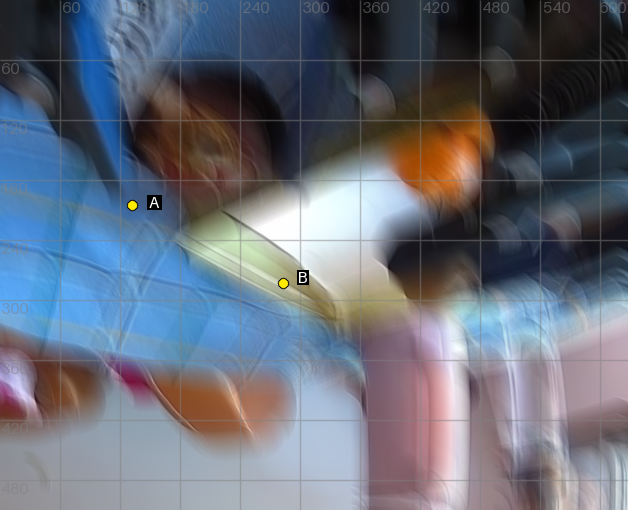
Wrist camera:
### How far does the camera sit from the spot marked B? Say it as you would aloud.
thirty-five centimetres

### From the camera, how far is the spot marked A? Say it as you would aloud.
thirty centimetres

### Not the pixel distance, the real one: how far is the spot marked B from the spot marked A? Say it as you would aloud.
thirteen centimetres

